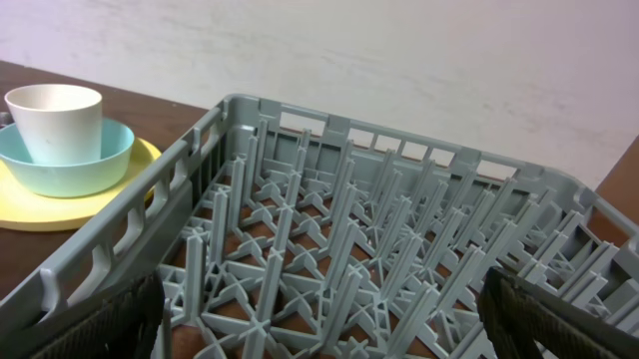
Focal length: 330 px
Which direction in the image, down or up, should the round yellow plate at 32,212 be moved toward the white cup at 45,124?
up

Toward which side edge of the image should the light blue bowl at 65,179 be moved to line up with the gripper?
right

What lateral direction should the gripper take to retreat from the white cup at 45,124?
right

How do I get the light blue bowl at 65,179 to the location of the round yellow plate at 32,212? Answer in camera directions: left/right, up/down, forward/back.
2.6 cm left, 3.0 cm down, 0.6 cm back

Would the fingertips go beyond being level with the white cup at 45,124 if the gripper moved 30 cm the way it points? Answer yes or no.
yes

